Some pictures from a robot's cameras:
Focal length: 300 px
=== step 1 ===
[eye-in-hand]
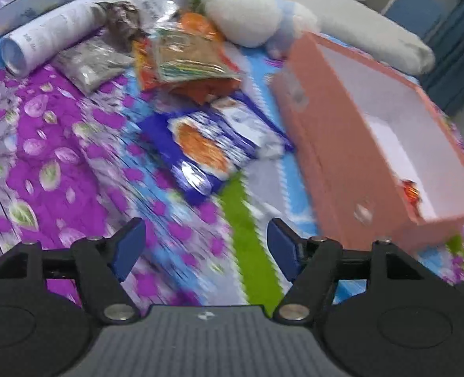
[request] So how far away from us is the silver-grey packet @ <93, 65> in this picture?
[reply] ~307 millimetres
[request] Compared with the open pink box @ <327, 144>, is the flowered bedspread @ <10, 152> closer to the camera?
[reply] Yes
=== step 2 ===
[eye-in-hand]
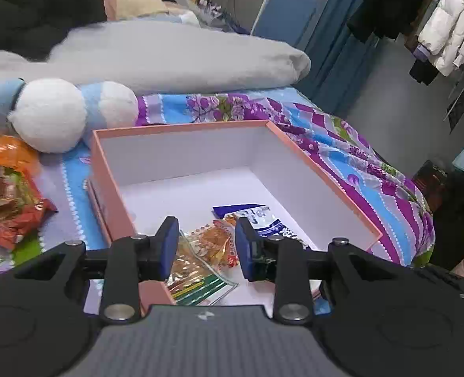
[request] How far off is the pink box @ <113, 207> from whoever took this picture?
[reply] ~327 millimetres
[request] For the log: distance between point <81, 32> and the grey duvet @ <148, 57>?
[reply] ~258 millimetres
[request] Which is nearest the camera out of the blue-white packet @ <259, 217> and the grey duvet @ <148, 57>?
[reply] The blue-white packet
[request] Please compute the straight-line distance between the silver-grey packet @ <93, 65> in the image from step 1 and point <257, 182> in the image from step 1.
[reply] ~244 millimetres
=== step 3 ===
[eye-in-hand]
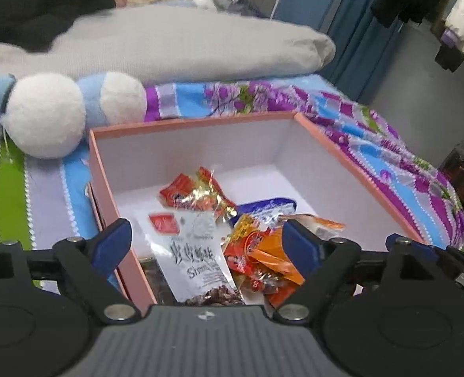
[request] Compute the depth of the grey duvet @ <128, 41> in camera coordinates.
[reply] ~608 millimetres
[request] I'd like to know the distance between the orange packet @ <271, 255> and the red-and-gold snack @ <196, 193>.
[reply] ~139 millimetres
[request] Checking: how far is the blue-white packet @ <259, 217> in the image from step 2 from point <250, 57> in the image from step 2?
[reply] ~682 millimetres
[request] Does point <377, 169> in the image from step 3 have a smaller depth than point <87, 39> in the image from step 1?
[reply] No
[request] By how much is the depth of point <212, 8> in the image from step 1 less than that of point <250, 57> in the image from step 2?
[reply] 524 millimetres
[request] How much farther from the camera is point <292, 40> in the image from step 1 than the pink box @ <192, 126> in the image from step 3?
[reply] 109 millimetres
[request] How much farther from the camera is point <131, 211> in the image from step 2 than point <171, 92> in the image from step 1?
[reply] 93 millimetres
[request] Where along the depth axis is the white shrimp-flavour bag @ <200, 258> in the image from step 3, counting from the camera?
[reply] ~303 millimetres
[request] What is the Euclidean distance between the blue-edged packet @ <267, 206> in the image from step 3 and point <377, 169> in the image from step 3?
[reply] ~385 millimetres
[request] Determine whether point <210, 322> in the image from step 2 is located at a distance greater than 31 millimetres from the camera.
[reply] Yes
